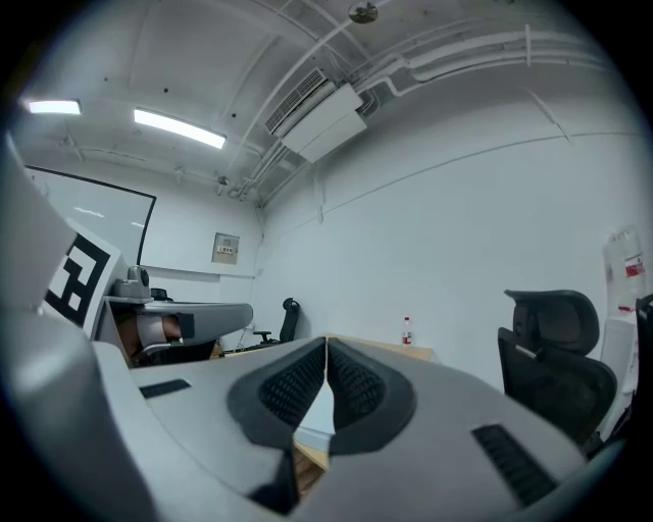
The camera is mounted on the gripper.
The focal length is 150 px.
<question>Find the depth of the surface at 253,337. Give it in meters.</question>
<answer>2.63</answer>
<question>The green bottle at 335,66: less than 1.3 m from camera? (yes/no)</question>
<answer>no green bottle in view</answer>
<question>Point to a bottle.</question>
<answer>408,331</answer>
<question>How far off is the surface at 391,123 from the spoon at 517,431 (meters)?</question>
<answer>no spoon visible</answer>
<question>From where this photo was taken, how far away is the surface at 205,210 (meters)?</question>
<answer>2.39</answer>
